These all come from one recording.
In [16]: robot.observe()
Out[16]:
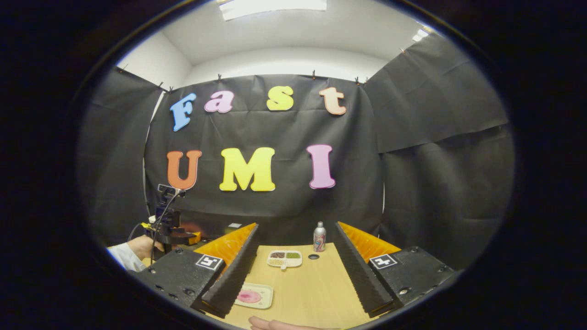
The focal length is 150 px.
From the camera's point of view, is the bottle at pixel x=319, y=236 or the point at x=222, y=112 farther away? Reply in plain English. Between the point at x=222, y=112 and the bottle at pixel x=319, y=236, the one lying at greater depth is the point at x=222, y=112.
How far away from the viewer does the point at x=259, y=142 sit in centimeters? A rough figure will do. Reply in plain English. In camera coordinates, the point at x=259, y=142 has a depth of 93cm.
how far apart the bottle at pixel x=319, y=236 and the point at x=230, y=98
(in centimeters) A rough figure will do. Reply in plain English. Straight-line distance, the bottle at pixel x=319, y=236 to the point at x=230, y=98: 118cm.
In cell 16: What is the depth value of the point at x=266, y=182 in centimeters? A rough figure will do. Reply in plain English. From the look of it, the point at x=266, y=182 is 89cm from the camera.
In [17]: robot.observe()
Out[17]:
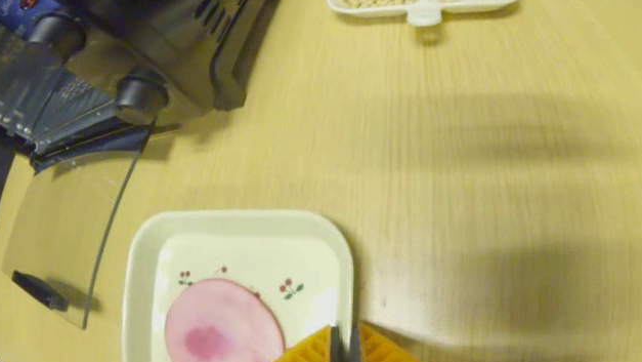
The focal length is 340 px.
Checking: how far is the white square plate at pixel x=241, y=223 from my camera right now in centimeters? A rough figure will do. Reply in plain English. The depth of the white square plate at pixel x=241, y=223 is 18cm.
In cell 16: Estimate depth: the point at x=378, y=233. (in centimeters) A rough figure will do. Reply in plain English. The distance from the camera to the point at x=378, y=233 comes out to 92cm.
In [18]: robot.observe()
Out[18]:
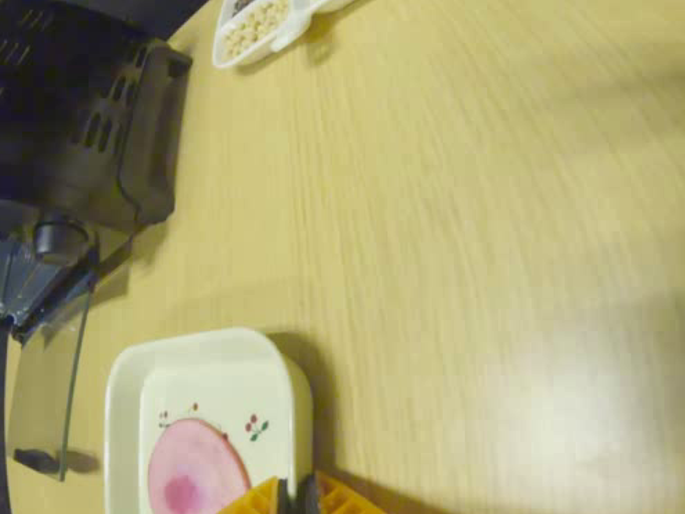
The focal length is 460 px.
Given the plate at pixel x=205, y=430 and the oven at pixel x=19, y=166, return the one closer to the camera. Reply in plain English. Of the plate at pixel x=205, y=430 and the oven at pixel x=19, y=166, nearest the camera position is the plate.
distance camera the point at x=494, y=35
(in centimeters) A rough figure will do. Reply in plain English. The range from the camera to the point at x=494, y=35 is 15cm.
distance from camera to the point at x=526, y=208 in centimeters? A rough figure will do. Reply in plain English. Relative to the camera, the point at x=526, y=208 sits at a depth of 13cm.
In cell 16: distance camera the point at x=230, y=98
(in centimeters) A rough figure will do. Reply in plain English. The photo places the point at x=230, y=98 at a depth of 92cm.
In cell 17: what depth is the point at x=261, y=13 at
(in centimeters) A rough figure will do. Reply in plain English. The point at x=261, y=13 has a depth from the camera of 28cm.
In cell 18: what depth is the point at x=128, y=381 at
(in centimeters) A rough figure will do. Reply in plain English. The point at x=128, y=381 lies at roughly 21cm from the camera.
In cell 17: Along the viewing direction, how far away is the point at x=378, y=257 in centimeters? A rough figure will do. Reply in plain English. The camera sees the point at x=378, y=257 at a depth of 15cm.
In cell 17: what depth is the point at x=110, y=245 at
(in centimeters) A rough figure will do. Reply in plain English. Measured from the camera, the point at x=110, y=245 is 23cm away.
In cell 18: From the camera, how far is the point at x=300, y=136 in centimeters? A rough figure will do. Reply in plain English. From the look of it, the point at x=300, y=136 is 21cm from the camera.
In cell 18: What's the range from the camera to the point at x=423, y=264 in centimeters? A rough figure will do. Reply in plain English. From the lens, the point at x=423, y=264 is about 15cm away.
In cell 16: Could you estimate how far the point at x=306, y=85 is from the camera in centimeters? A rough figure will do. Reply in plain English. The depth of the point at x=306, y=85 is 101cm.
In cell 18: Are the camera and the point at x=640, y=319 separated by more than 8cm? Yes
